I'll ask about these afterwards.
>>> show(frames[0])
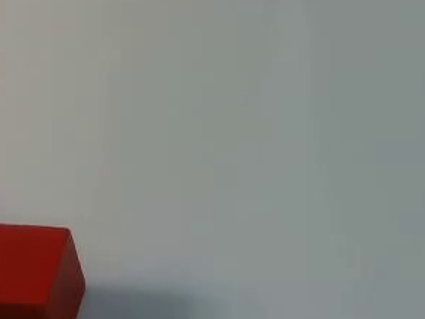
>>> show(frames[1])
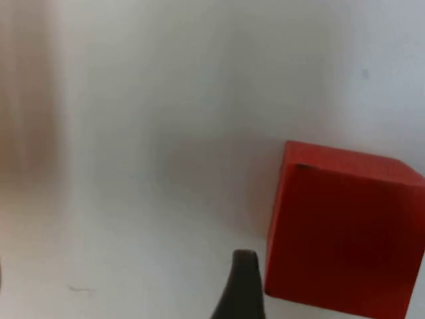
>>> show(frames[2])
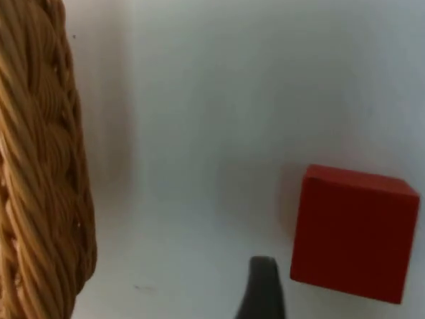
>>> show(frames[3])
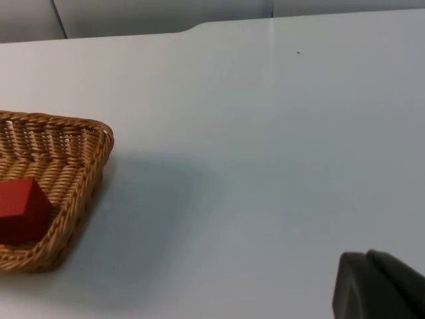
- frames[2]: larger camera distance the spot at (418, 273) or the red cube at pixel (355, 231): The spot at (418, 273).
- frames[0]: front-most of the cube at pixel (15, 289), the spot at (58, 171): The cube at pixel (15, 289).
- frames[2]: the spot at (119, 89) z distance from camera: 27.0 cm.
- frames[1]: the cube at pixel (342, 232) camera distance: 13.7 cm.
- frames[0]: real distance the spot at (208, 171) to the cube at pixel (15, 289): 16.0 cm.
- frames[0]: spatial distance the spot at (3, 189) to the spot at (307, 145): 19.0 cm.
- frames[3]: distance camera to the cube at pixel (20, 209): 40.8 cm.
